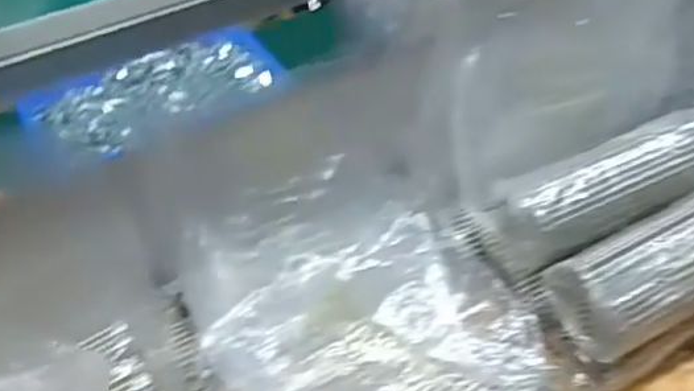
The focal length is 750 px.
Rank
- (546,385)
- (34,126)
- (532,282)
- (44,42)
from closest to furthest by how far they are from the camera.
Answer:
(44,42) → (546,385) → (532,282) → (34,126)

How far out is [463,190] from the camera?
841 mm

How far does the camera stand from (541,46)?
796 millimetres

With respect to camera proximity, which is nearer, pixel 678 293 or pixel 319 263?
pixel 678 293

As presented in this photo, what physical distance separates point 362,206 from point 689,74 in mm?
454

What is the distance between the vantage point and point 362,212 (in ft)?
2.81

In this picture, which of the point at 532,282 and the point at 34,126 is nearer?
the point at 532,282

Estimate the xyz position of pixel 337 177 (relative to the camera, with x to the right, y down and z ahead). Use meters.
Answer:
(-0.008, -0.020, 0.852)

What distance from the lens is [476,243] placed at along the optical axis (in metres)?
0.84

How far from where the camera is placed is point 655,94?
845mm

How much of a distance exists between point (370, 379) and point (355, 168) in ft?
0.80

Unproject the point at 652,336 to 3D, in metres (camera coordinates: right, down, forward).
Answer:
(0.304, 0.140, 0.715)

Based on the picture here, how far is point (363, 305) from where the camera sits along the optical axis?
2.350ft

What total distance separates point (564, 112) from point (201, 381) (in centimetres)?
47.9

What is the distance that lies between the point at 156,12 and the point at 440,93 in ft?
1.02

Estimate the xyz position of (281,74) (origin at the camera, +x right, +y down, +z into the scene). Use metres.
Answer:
(-0.101, -0.194, 1.228)

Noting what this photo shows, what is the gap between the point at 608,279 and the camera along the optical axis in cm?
69.2

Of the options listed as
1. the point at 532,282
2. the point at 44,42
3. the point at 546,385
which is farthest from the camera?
the point at 532,282

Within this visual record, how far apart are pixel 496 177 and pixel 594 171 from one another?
0.11m

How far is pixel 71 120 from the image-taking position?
4.048 ft

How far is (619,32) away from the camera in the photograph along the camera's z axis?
2.662 ft

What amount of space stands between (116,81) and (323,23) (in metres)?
0.36
